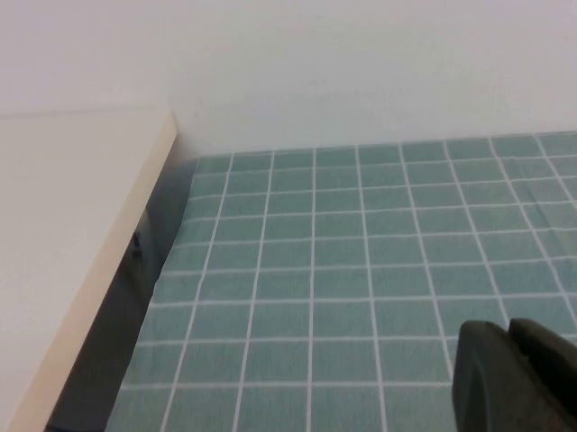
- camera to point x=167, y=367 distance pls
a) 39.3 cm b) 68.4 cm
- a
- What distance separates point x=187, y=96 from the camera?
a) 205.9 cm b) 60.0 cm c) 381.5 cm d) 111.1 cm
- b
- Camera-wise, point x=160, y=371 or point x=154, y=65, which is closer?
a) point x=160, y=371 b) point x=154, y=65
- a
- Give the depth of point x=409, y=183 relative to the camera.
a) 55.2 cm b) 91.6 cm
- a
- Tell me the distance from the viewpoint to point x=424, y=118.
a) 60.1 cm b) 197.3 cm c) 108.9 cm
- a
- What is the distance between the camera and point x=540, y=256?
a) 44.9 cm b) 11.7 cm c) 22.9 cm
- a
